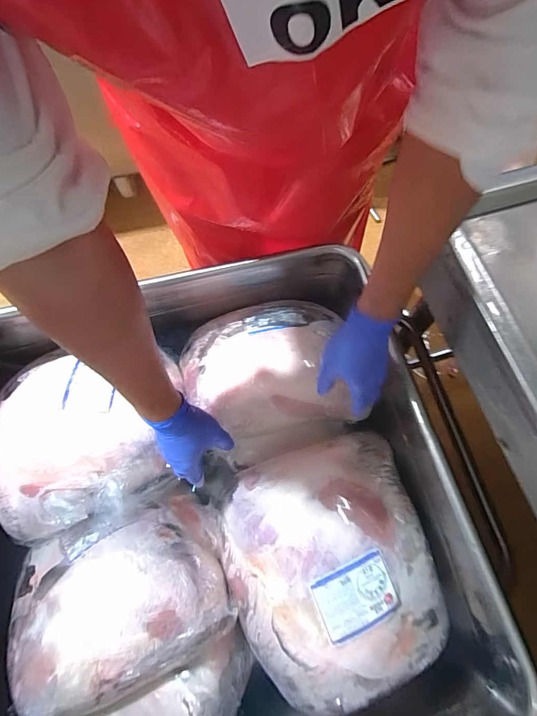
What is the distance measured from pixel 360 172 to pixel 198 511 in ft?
1.874

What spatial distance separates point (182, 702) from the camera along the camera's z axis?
0.535 metres

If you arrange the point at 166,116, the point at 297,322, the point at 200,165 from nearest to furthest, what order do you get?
the point at 166,116
the point at 200,165
the point at 297,322

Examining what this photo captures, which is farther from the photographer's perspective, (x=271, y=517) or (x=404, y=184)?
(x=271, y=517)

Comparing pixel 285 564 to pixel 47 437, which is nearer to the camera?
pixel 285 564

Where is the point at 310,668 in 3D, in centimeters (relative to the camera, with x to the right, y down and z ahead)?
(5.4, 39.1, 49.7)

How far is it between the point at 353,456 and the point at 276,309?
28.1 centimetres

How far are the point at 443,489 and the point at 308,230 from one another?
442 mm

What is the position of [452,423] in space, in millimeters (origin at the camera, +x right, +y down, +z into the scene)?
(286, 100, 584)

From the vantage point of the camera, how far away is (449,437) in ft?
1.912

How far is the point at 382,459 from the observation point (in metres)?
0.619

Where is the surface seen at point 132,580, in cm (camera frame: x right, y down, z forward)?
(-17.8, 29.2, 52.3)

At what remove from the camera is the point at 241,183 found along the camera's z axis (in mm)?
500

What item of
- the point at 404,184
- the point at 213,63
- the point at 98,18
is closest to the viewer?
the point at 98,18

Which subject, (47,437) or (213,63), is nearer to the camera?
(213,63)

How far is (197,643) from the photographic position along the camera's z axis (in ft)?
1.693

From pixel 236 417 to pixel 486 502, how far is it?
38.6 centimetres

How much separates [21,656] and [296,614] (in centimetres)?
34.9

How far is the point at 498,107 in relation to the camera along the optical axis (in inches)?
9.91

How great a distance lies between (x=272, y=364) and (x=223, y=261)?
0.202m

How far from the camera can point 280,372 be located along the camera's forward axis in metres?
0.594

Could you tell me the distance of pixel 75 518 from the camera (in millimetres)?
572

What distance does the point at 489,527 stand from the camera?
53.4 centimetres
